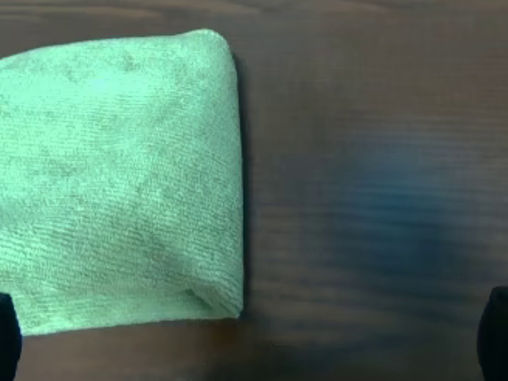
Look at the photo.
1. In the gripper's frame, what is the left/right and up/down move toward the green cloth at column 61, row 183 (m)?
left 0.068 meters / down 0.029 meters
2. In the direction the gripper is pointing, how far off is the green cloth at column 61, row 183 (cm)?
roughly 9.4 centimeters
